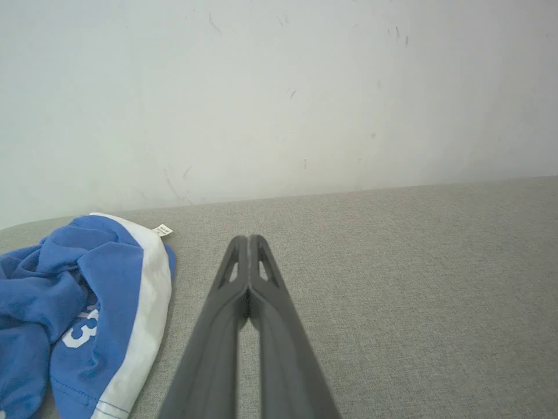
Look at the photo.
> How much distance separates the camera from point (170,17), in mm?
About 386 mm from the camera.
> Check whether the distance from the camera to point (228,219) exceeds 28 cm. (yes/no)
Yes.
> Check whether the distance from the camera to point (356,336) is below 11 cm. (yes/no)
No.
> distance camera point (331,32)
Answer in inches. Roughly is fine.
It's roughly 17 in from the lens.
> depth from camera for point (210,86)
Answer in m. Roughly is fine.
Maybe 0.45 m.
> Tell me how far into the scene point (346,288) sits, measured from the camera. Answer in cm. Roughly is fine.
I'd estimate 27 cm.
